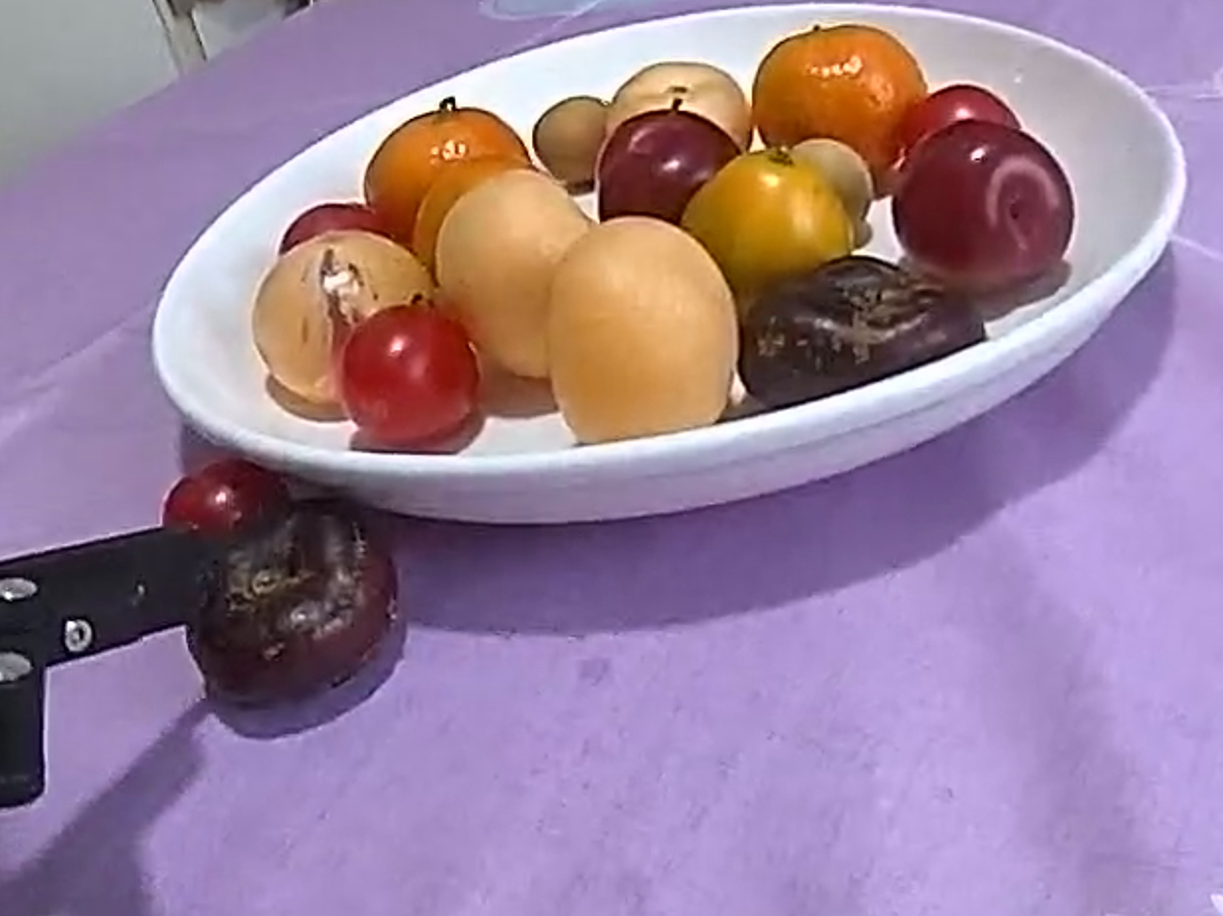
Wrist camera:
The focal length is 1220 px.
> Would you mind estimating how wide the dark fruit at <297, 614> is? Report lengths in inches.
1.6 inches.
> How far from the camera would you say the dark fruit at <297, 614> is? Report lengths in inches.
8.5 inches.
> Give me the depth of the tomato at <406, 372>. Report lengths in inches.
9.7 inches.
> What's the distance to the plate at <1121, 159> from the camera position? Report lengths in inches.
10.3 inches.
